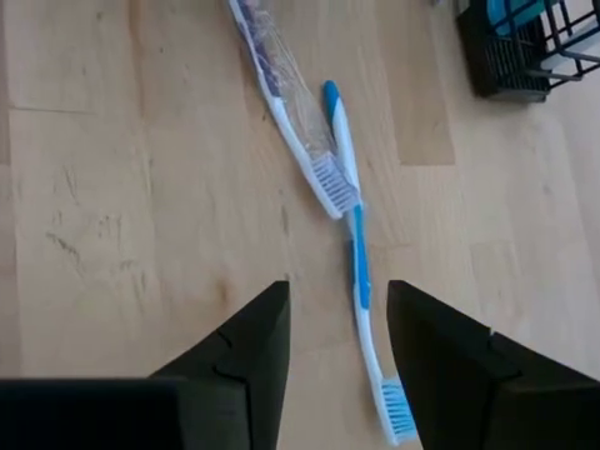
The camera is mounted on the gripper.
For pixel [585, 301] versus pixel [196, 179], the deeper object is pixel [585, 301].
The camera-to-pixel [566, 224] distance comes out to 34.6cm.
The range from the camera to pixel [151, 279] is 16.4cm.
